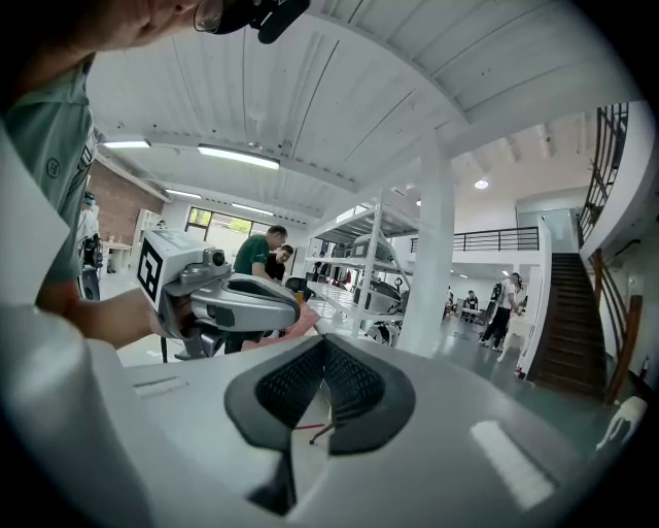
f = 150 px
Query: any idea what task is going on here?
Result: Someone seems to be holding or handling a handheld gripper device with a black and white marker on it, but the exact task isn't clear.
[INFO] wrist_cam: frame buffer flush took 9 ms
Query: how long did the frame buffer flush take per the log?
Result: The flush took 9 ms.
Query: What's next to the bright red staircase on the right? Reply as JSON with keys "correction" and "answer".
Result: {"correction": "the staircase is dark brown, not bright red", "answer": "a curved white wall with a dark railing above it"}
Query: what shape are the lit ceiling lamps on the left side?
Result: They're long, thin rectangular strips.
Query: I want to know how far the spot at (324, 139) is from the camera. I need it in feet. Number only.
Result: 5.7
